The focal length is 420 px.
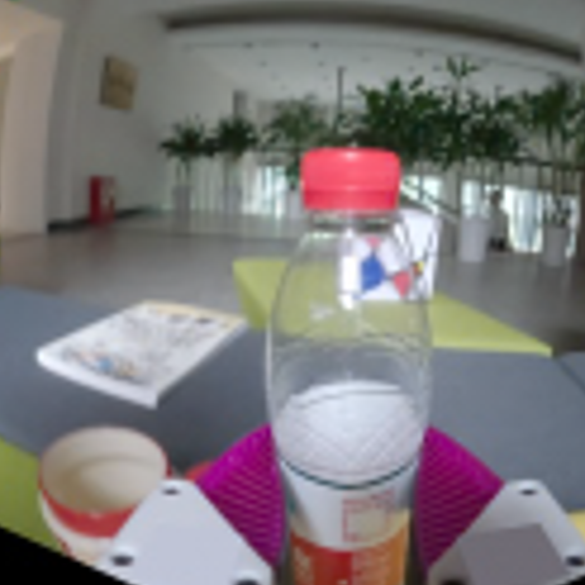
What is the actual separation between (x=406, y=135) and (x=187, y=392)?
3446 millimetres

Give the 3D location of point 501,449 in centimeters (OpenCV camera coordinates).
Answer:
(24.0, 19.2, 42.4)

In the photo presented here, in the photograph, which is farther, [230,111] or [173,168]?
[230,111]

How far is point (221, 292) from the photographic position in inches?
103.39

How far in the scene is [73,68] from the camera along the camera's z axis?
3.96 metres

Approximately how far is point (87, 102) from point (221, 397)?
5248 mm

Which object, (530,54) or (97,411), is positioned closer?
(97,411)

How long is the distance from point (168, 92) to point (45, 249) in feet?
13.32

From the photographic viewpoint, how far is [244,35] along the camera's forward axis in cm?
583.8

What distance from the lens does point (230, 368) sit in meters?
0.63

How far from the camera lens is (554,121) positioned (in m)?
3.27

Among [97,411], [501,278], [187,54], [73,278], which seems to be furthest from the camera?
[187,54]

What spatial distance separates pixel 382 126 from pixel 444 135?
65.5 centimetres

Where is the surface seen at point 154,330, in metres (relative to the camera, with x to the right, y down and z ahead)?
(-0.249, 0.070, 0.720)

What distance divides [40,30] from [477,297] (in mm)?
5412

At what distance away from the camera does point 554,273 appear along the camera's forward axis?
11.340 feet

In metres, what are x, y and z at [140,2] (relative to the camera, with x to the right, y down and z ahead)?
(-2.225, -3.796, 4.304)

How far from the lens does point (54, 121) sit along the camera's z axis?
3987 millimetres

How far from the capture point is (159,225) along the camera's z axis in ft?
16.94

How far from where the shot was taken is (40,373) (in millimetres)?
541

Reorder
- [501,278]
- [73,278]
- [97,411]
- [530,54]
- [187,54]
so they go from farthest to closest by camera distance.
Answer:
[187,54] > [530,54] > [501,278] > [73,278] > [97,411]

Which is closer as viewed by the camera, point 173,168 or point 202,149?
point 202,149

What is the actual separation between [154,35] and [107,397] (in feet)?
21.93
